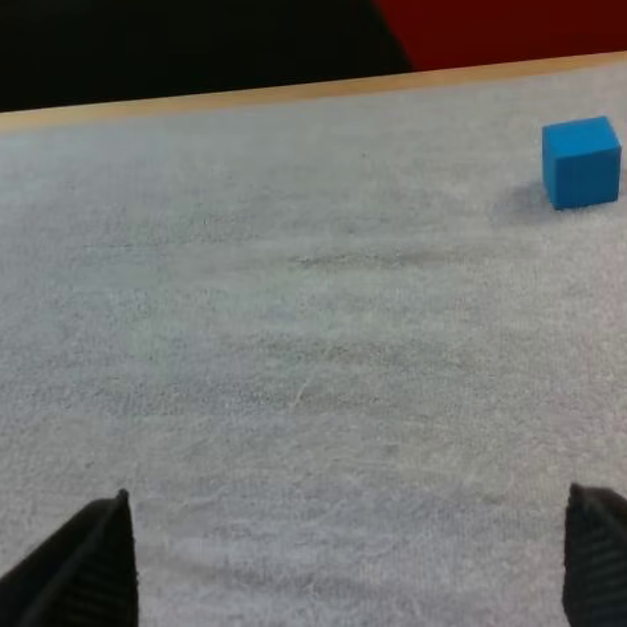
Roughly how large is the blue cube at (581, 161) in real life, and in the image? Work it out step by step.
True size: about 5.3 cm
Edge pixels: (575, 121), (588, 205)
Size in pixels = sqrt((588 - 575)^2 + (205 - 121)^2) = 85 px
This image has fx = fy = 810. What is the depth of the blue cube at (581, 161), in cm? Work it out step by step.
Distance = focal length * true size / size in pixels = 810 * 5.3 / 85 = 50.5 cm
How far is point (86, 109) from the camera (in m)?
0.780
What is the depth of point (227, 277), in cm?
53.5
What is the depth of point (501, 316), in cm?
45.5
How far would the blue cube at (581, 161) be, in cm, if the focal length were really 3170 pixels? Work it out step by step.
Distance = focal length * true size / size in pixels = 3170 * 5.3 / 85 = 197.7 cm
